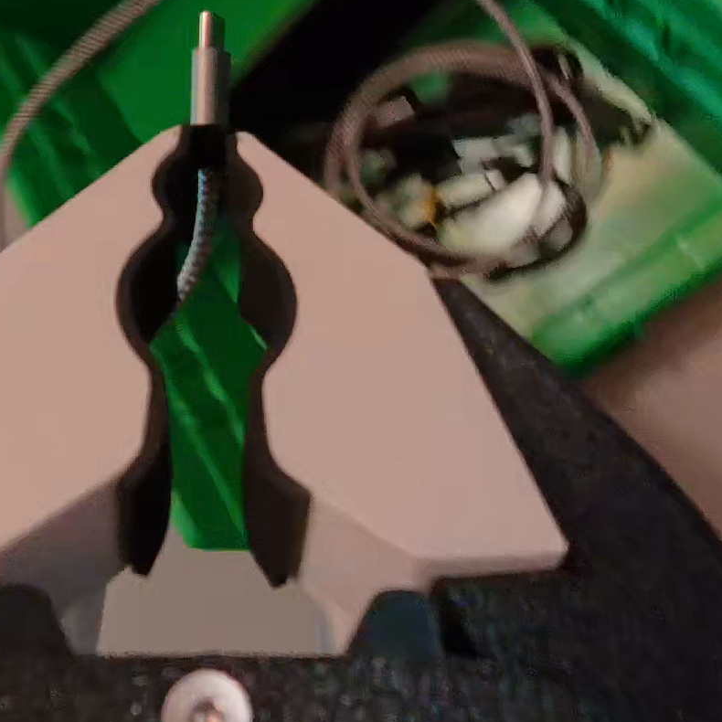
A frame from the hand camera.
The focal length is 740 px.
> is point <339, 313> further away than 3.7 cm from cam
yes
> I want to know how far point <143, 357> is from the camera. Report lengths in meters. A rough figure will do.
Somewhere near 0.09 m.
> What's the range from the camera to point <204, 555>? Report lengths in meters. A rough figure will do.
About 0.36 m from the camera.
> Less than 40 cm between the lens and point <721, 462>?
yes
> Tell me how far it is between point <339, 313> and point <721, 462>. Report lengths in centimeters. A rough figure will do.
The distance is about 23 cm.
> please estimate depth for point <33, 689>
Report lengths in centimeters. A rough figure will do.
The camera is 5 cm from point <33, 689>.
